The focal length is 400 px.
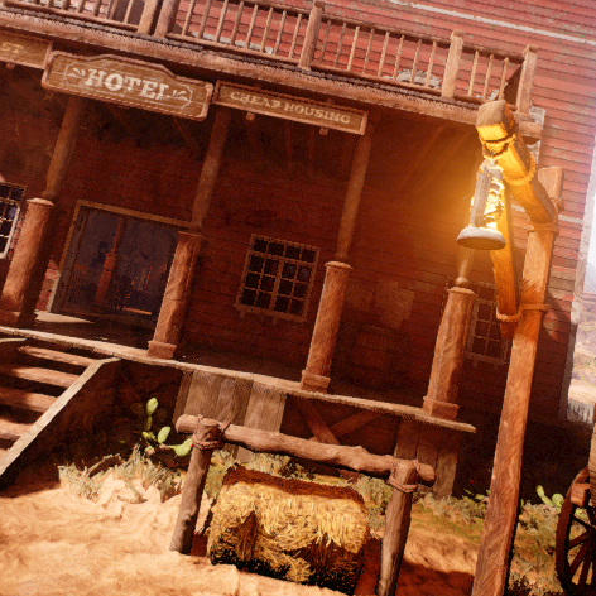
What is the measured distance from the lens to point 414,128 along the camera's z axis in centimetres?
561

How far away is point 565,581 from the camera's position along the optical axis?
321 centimetres

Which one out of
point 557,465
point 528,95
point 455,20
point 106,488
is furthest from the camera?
point 455,20

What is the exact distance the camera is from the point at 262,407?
5004 mm

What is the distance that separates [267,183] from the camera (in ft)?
26.9

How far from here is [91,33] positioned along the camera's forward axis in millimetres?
5007

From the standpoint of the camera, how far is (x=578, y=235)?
26.4 feet

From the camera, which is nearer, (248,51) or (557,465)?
(248,51)

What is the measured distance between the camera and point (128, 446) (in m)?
4.64

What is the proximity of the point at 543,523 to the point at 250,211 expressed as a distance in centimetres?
673

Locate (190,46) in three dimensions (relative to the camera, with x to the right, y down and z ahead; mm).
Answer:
(-1336, -3137, 4947)

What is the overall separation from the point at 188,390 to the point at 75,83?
13.2ft

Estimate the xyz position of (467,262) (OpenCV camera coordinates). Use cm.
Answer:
(227, -48, 528)

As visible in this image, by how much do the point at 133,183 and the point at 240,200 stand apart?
7.20 feet

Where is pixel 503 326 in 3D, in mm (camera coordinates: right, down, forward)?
(1635, 222, 3169)

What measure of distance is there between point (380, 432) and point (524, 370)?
2.60 metres

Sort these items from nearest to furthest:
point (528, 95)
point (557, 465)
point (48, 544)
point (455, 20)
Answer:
point (48, 544) → point (528, 95) → point (557, 465) → point (455, 20)

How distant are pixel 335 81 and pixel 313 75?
278mm

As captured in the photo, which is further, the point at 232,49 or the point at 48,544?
the point at 232,49

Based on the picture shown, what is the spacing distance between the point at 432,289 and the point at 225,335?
4.20 meters

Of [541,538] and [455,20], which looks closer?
[541,538]

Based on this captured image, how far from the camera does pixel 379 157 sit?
22.1ft

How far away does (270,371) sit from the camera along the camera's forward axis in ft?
20.0
